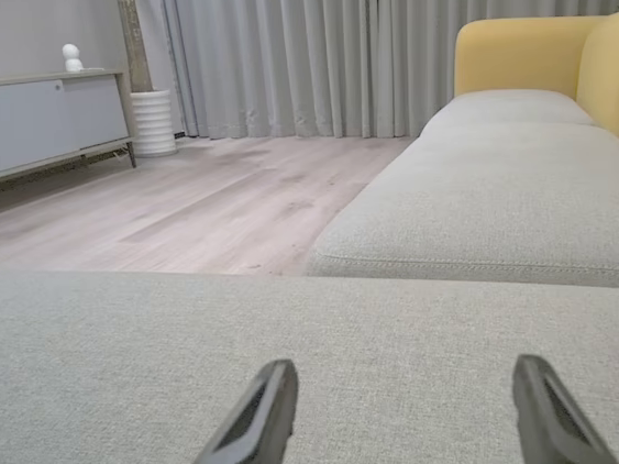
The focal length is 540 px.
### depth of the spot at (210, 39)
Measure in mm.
4058 mm

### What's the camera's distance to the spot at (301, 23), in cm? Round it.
383 cm

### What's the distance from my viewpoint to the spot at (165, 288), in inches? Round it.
20 in

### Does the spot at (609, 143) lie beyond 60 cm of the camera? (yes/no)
yes

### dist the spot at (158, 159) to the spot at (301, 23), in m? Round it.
1.29 m

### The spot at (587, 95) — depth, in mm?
2157 mm

